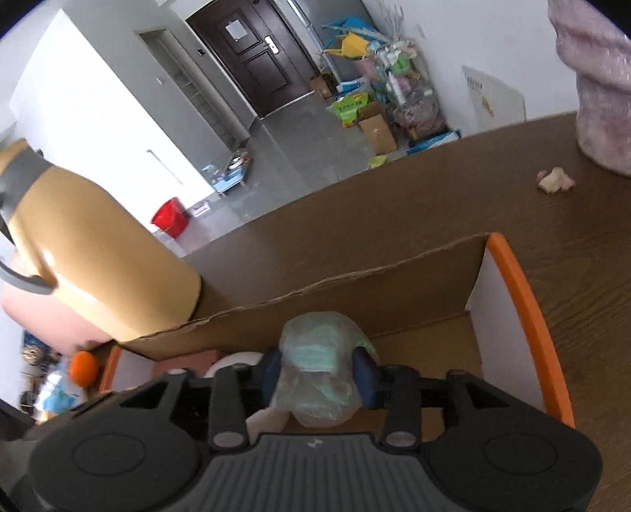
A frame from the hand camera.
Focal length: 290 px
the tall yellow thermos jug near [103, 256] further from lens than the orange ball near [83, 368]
No.
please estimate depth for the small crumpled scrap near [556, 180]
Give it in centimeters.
Close to 17.7 centimeters.
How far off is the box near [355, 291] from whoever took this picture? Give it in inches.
Its depth is about 6.0 inches.
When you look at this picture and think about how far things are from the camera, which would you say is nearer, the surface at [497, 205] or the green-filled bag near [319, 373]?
Closer: the green-filled bag near [319, 373]
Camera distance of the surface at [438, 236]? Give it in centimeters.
I'd estimate 22.0 centimeters.
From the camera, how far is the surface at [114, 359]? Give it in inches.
Depth: 9.1 inches.
